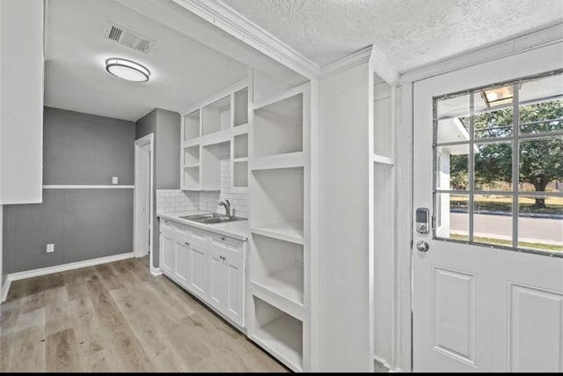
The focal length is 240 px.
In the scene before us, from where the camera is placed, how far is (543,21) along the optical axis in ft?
3.84

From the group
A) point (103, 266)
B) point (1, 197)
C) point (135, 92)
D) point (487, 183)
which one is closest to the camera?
point (1, 197)

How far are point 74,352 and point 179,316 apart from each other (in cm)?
78

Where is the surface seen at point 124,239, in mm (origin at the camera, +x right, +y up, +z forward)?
(-2698, -892, 4078)

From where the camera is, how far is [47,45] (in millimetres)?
1827

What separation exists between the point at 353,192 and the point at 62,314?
302 centimetres

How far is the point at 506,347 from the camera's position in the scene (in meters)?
1.35

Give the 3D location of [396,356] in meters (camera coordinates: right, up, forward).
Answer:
(0.84, -1.23, 1.74)

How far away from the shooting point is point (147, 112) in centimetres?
362

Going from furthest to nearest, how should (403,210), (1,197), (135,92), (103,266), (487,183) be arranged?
(103,266), (135,92), (403,210), (487,183), (1,197)

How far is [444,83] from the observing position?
1576 millimetres

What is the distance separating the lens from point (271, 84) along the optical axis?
74.5 inches

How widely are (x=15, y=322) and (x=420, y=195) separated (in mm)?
3684

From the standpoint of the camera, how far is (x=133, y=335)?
2004mm

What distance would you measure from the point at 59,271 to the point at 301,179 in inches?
154

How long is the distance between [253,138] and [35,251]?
375 centimetres

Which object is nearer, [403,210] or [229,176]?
[403,210]

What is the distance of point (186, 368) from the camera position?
1657mm

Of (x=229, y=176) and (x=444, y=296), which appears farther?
(x=229, y=176)

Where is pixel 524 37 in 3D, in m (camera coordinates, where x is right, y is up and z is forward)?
(1.31, 0.81, 1.28)

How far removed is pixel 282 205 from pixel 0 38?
1876mm

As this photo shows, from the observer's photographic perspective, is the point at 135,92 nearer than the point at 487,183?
No

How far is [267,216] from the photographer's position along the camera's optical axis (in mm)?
2072
